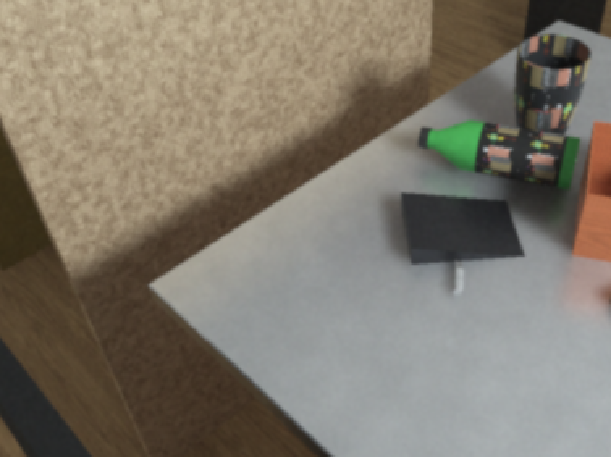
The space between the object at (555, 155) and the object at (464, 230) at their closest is 3.3 cm.
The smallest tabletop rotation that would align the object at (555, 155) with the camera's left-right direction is 23 deg.
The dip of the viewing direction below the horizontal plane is 43 deg.
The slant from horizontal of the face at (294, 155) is 90 deg.
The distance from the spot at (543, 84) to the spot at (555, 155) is 9.7 cm.
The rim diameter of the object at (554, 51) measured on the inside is 8.9 cm.
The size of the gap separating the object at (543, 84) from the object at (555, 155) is 2.5 cm.
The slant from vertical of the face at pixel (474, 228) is 79 deg.
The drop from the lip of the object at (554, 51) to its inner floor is 13.1 cm.
